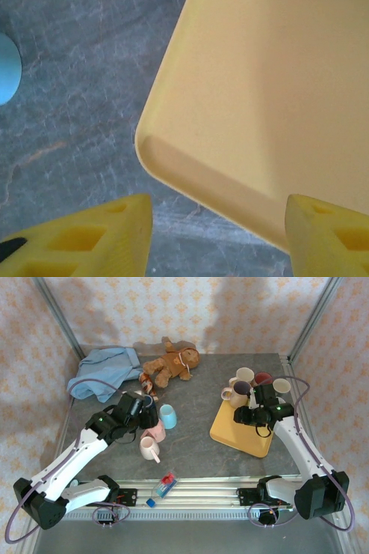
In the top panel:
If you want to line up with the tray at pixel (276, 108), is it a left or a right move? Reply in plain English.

Should be right.

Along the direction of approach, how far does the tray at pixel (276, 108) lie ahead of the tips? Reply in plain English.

13.6 centimeters more.

